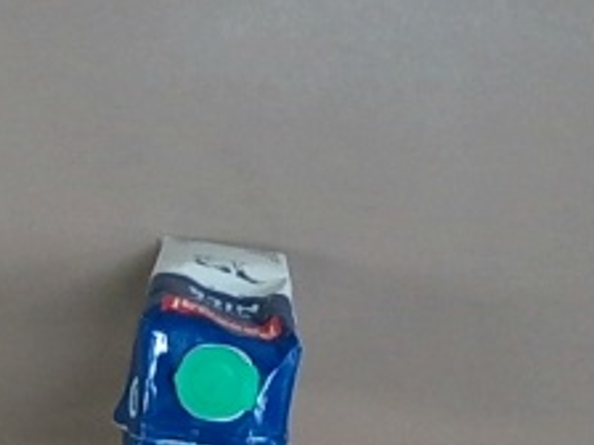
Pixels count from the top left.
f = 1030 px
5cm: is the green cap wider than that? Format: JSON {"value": false}
